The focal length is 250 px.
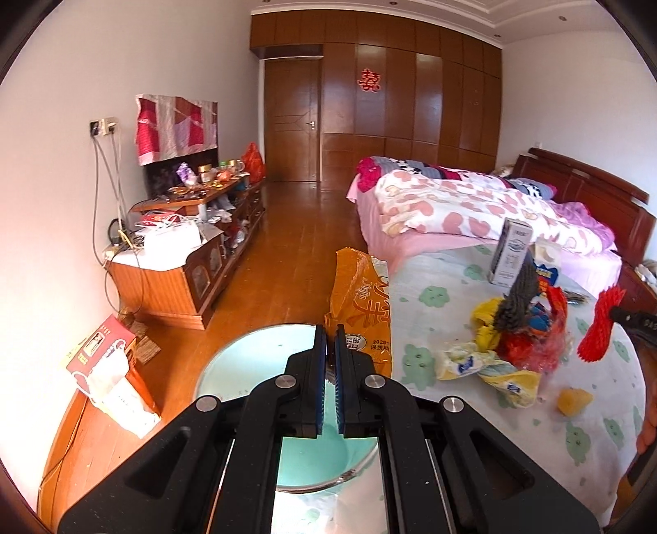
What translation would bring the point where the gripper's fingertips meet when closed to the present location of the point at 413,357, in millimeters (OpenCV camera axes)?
(99, 69, 145)

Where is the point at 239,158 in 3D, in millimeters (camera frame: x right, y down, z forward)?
(-1116, -1388, 2798)

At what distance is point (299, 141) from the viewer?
3555 mm

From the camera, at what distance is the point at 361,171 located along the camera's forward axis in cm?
198.9

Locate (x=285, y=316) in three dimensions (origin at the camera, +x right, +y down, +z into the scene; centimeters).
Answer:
(-21.7, 22.7, 123.1)

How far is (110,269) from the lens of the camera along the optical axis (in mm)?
876

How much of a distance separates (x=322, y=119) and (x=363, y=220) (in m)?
1.96

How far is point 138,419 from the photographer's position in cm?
57.1

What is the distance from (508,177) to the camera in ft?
8.15

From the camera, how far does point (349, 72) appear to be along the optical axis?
2.54 m

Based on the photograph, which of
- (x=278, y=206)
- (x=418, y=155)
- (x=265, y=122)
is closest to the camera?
(x=278, y=206)

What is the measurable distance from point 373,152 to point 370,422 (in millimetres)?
3526

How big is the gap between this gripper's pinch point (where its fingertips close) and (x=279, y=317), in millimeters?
1131

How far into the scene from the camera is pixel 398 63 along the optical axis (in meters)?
2.43

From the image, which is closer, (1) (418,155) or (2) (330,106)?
(2) (330,106)

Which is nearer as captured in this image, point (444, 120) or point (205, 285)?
point (205, 285)

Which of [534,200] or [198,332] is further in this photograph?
[534,200]

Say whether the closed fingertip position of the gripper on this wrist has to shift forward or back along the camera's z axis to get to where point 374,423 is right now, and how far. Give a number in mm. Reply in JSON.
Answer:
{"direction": "back", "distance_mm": 68}

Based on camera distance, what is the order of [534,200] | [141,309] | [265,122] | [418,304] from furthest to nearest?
[265,122] > [534,200] > [141,309] > [418,304]

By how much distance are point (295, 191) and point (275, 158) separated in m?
0.85

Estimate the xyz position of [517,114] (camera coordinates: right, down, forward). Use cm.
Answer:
(265.1, -218.8, 229.6)

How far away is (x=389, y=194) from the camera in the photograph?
1268 mm

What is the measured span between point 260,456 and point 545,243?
55.3 cm

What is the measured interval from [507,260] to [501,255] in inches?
0.64

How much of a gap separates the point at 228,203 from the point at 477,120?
11.635 feet

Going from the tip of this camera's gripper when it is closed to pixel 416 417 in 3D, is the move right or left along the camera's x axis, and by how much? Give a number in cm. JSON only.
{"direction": "right", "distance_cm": 2.4}

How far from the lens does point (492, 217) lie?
96.3 cm
